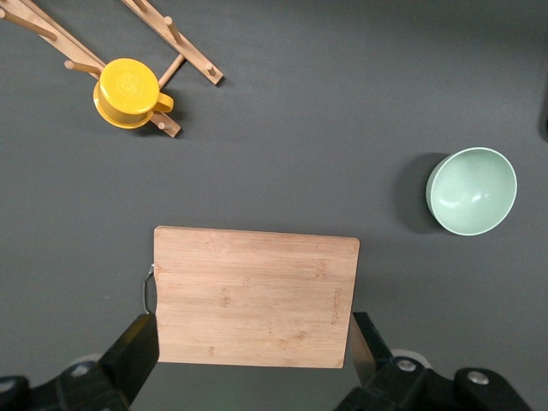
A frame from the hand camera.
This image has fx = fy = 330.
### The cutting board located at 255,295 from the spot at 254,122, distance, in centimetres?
27.9 cm

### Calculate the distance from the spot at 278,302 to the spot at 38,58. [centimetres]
51.5 cm

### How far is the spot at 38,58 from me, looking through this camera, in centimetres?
47.3 cm

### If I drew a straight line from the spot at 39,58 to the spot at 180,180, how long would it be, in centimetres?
26.0 cm

